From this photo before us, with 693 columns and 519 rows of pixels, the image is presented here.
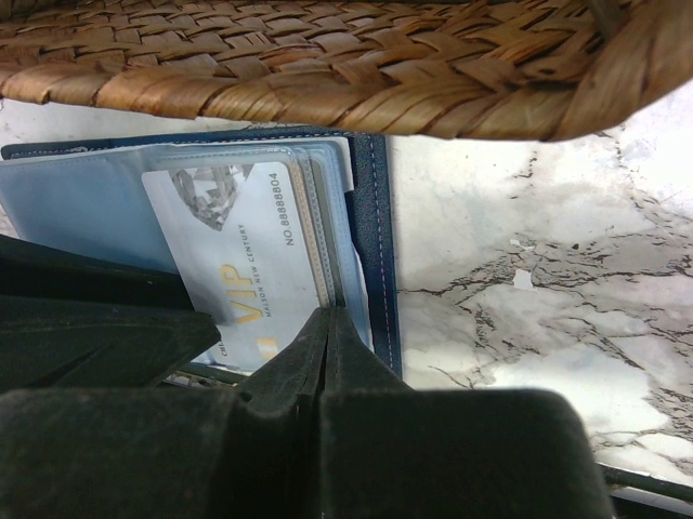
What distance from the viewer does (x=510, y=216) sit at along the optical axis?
125mm

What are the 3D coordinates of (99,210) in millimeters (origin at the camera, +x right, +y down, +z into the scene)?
(-93, -19, 156)

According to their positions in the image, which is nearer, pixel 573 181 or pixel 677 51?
pixel 677 51

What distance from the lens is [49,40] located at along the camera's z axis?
0.08 m

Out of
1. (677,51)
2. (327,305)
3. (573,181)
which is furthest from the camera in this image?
(327,305)

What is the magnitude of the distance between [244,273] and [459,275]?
73 millimetres

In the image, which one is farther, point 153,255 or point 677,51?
point 153,255

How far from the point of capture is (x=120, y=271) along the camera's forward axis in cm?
15.2

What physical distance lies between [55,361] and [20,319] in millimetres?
18

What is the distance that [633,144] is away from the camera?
107mm

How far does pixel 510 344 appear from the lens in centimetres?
14.5

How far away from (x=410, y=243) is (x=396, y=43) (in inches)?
3.05

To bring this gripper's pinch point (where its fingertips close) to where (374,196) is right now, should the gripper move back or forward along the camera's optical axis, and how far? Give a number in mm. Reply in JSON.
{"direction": "back", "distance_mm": 20}

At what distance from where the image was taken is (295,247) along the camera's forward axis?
0.450 ft

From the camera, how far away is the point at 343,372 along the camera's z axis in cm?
8.8

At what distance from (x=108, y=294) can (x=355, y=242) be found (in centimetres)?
9.1

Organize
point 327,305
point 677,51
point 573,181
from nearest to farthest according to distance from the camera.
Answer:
point 677,51 → point 573,181 → point 327,305

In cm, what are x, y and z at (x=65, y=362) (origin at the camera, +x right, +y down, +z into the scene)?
(-8.7, 3.1, 12.9)

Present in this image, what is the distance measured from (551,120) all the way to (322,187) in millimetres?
88

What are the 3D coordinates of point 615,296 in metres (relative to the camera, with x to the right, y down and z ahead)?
(0.080, 0.010, 0.126)

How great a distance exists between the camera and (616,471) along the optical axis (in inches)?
6.21

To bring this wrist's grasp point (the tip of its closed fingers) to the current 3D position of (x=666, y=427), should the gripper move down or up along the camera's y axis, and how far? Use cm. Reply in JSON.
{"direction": "down", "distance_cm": 3.6}

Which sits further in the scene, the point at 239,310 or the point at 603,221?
the point at 239,310

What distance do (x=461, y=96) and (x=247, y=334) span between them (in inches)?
5.42

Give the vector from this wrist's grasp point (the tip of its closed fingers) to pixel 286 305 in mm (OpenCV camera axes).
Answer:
(-16, -4, 3)

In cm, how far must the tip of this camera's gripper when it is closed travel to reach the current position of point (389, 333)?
2.2

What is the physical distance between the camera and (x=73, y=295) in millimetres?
145
